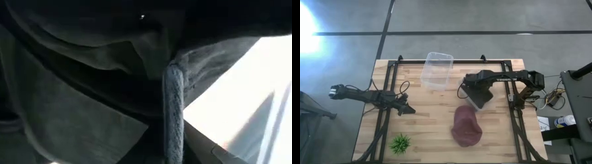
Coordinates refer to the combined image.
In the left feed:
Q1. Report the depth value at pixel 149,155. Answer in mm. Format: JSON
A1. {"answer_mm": 67}

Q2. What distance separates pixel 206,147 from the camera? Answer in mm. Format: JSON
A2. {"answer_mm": 71}

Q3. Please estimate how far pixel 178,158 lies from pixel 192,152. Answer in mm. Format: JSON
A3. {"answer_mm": 10}

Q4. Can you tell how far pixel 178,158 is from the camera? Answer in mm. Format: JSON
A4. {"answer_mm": 78}

